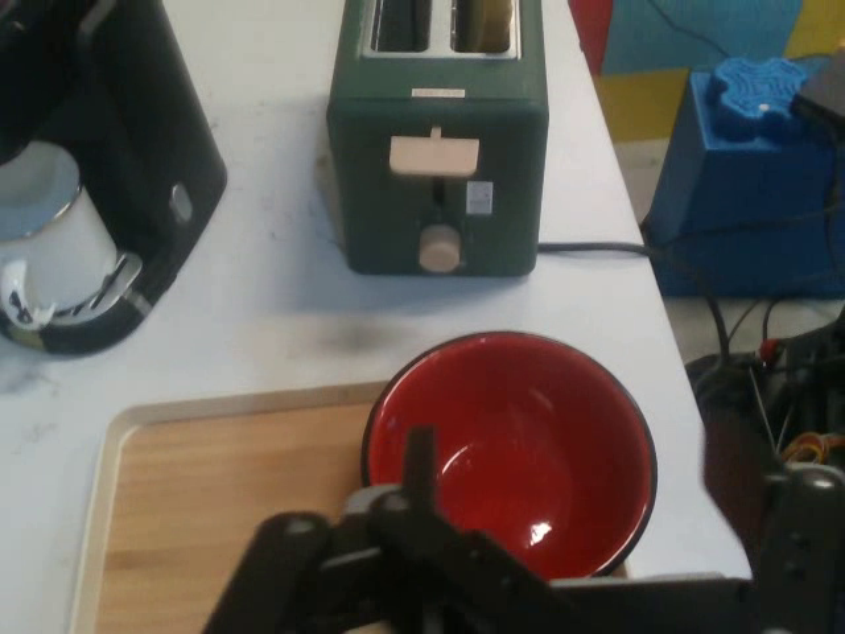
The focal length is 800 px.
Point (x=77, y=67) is 0.162 metres above the tabletop.
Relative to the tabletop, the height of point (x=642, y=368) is 0.000 metres.
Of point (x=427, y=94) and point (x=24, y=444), point (x=24, y=444) is lower.
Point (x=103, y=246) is 0.045 metres above the tabletop.
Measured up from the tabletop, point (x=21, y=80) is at 0.181 metres.
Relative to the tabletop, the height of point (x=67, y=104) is 0.140 metres.
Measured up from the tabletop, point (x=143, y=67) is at 0.134 metres.
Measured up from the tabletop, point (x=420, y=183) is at 0.102 metres.
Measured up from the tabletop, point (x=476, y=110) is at 0.154 metres.
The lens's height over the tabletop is 0.449 metres.
